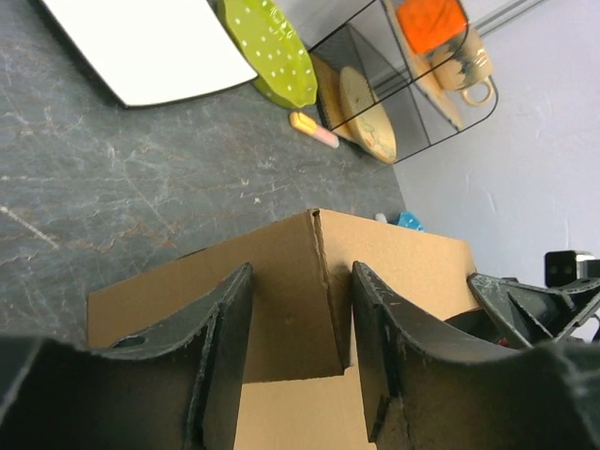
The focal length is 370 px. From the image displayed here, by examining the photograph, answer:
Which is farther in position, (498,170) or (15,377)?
(498,170)

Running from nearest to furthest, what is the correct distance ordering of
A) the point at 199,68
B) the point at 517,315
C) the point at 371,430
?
the point at 371,430 → the point at 517,315 → the point at 199,68

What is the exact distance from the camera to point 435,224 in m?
0.809

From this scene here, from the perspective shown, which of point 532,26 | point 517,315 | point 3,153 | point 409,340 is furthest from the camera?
point 532,26

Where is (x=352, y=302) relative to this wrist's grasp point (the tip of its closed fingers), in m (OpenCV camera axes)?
(0.021, 0.011, -0.005)

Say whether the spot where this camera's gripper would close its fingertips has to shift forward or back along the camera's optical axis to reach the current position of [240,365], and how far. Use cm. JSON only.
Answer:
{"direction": "back", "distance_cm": 2.8}

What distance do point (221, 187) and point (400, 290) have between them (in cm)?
23.7

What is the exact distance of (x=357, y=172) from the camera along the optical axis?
66.5cm

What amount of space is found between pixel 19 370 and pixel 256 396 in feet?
1.006

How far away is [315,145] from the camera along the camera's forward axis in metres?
0.566

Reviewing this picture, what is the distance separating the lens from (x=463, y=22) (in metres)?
0.519

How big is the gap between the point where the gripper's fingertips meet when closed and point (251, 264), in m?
0.020

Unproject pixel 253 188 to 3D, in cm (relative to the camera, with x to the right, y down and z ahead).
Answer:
(-5.7, -4.2, 40.9)

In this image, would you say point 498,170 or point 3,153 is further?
point 498,170

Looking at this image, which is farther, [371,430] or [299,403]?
[299,403]

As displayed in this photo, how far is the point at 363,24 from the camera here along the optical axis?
643mm

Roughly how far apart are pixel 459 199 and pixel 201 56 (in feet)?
1.991

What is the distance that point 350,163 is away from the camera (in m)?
0.650

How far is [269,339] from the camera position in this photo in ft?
0.461

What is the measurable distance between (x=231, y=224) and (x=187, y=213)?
50mm

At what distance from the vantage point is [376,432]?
0.099 m

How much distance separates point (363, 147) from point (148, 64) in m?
0.435

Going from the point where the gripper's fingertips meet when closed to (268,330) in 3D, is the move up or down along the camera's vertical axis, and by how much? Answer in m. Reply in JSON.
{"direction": "down", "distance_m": 0.021}

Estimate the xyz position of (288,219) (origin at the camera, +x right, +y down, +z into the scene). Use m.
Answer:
(-0.007, -0.003, 0.145)

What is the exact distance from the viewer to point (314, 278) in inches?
5.24

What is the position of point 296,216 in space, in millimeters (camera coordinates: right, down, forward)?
(-3, -4, 143)

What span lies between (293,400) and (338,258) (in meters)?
0.253
